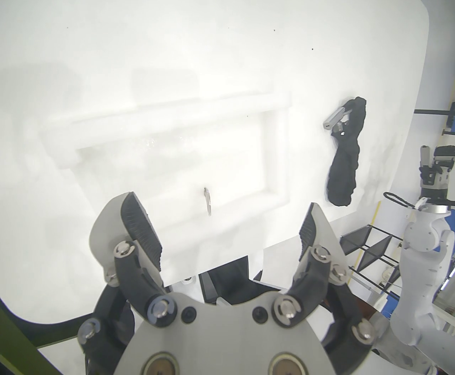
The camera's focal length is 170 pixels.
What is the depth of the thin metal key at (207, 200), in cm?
23.4
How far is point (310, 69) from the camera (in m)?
0.262
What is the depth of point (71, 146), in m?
0.147
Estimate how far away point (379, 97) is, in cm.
37.4
